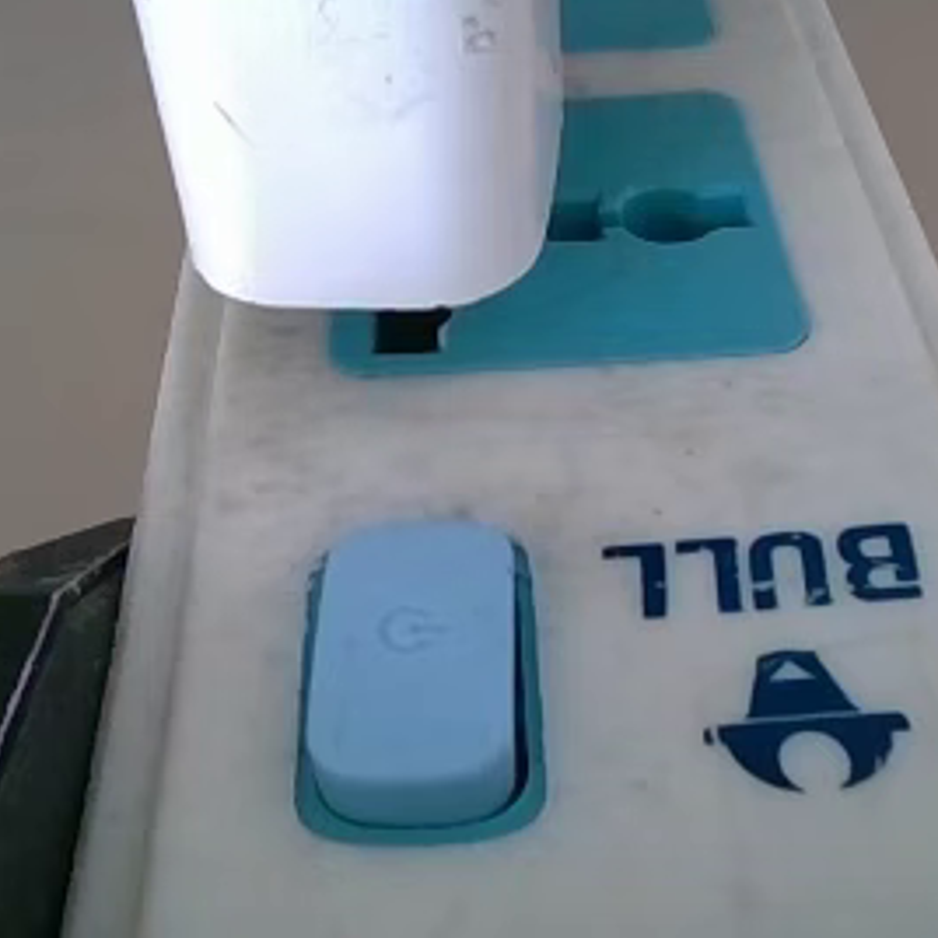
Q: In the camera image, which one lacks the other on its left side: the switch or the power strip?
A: the switch
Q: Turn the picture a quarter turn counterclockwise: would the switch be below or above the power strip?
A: below
